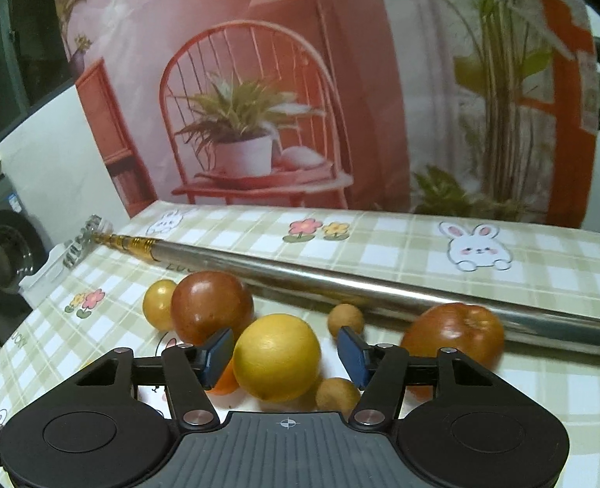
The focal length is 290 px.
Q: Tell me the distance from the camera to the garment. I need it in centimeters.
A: This photo doesn't show any garment.
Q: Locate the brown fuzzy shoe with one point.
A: I can't tell, because I don't see any brown fuzzy shoe.
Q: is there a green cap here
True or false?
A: False
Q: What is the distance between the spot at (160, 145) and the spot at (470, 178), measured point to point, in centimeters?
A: About 70.4 centimeters apart.
